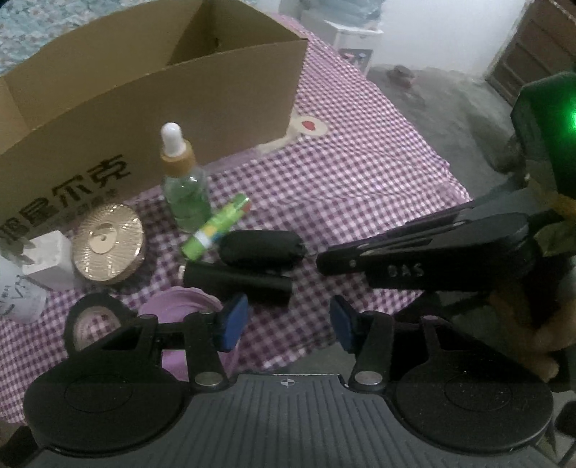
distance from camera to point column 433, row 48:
124.2 centimeters
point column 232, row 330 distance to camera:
10.5 centimeters
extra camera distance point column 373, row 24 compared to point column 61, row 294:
59.5 centimeters
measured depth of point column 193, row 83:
14.6 centimeters
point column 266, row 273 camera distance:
17.9 centimeters
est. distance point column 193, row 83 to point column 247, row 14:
13.1 centimeters
